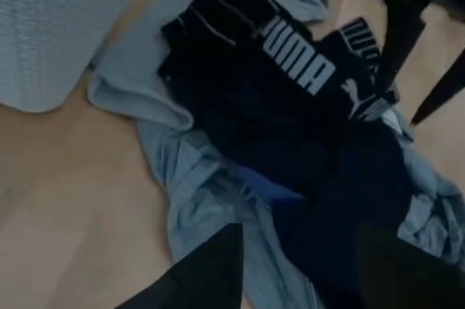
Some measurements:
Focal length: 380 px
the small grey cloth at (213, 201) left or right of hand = left
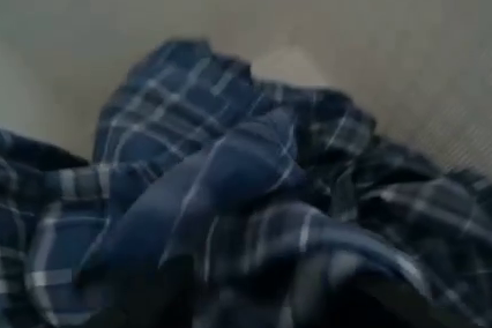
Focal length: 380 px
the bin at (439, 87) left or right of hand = right
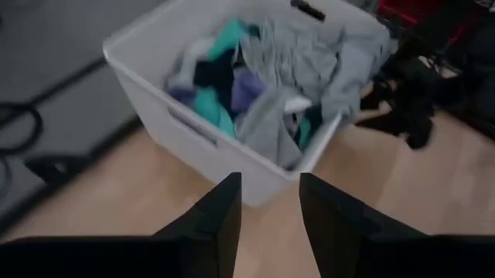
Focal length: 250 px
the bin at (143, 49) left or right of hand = left
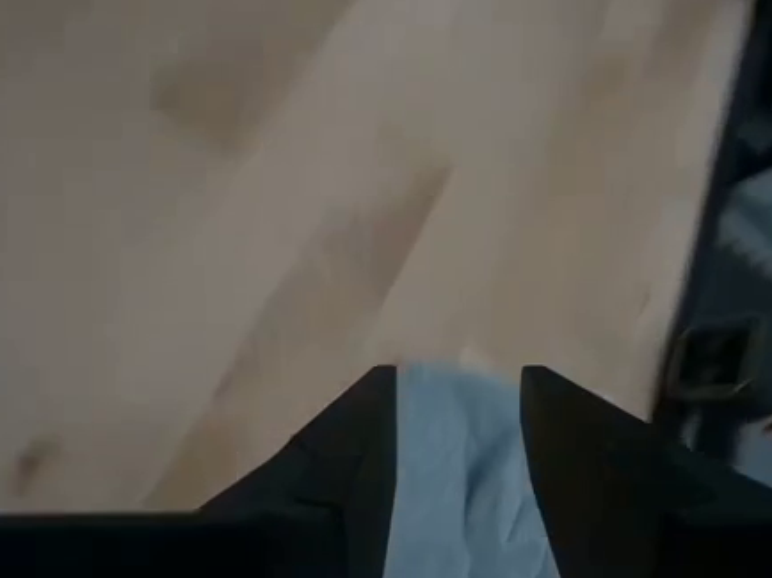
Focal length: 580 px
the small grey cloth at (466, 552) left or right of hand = right
